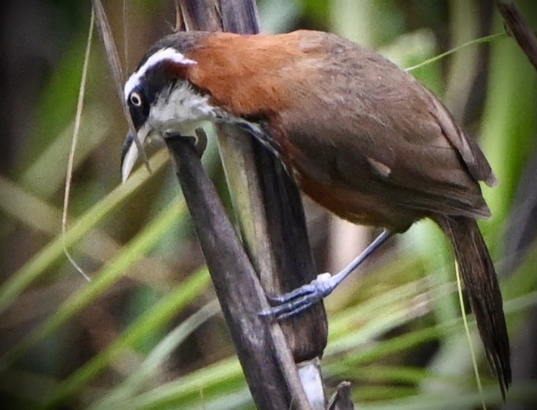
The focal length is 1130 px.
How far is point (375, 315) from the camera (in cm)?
36.7
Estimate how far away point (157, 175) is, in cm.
36.1
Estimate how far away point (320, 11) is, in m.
0.362
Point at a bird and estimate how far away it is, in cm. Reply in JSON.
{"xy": [332, 143], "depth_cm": 35.2}
